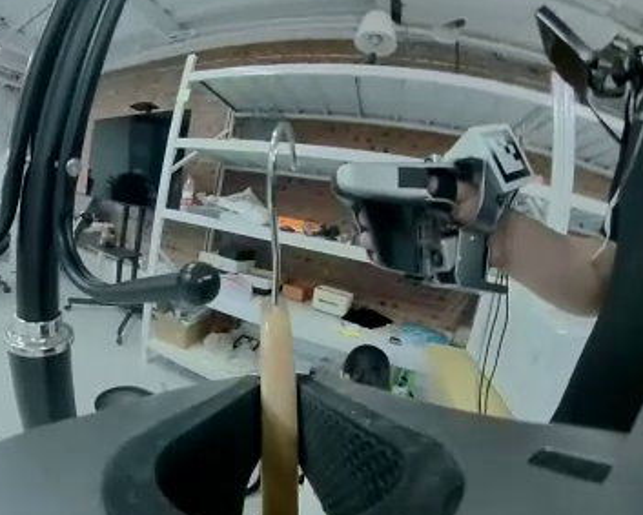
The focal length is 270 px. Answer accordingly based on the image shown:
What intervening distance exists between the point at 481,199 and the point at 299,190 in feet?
5.84

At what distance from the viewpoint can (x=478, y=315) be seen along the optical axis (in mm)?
1003

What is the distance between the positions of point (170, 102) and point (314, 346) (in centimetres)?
250.6

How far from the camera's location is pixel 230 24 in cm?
180.6

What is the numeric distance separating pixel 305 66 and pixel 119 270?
212.9 cm

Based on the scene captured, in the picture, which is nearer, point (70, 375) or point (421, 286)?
point (70, 375)

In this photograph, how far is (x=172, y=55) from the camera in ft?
6.71

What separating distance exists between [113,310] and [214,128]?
6.174 ft

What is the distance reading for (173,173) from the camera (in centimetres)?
156.0

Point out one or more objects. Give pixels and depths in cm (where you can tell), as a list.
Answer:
- hanger [277,475]
- rack pole [55,202]: 12.3 cm

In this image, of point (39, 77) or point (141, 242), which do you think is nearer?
point (39, 77)

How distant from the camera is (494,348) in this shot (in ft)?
2.80

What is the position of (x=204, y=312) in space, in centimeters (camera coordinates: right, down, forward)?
(-75.0, 36.7, 166.3)

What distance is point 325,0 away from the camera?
5.555 ft

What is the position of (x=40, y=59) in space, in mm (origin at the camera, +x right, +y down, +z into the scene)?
(-173, -129, 92)

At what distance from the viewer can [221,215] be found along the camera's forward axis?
4.483 feet

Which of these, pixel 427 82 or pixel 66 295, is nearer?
pixel 427 82

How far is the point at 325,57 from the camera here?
5.949 feet
